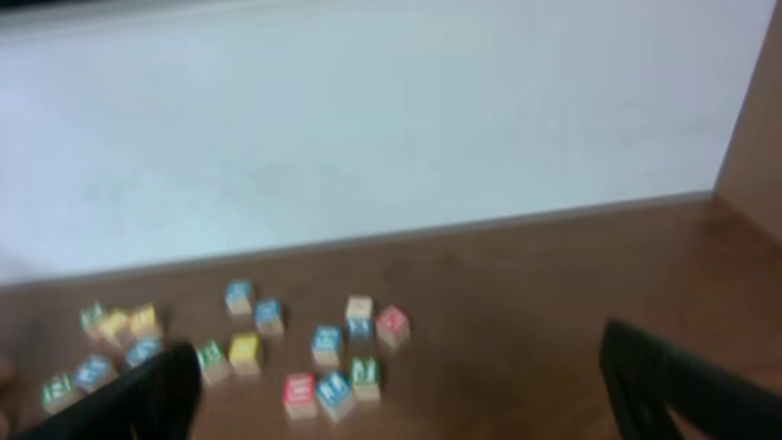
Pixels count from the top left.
How much do the fingers need to go left or right to get in line with the cube at 299,405 (inches)?
left: 3.6 in
Along the gripper frame's vertical axis, how far is the cube at 299,405 from where the gripper points (inches)?
down: 10.9 in
The cube at 299,405 is how far from the camera (inches)?
approximately 16.1 in
